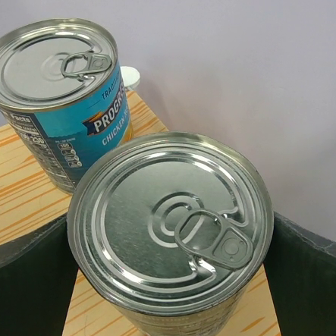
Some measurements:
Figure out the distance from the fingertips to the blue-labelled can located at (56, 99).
Straight-line range from the fingertips to the blue-labelled can located at (56, 99): 96 millimetres.
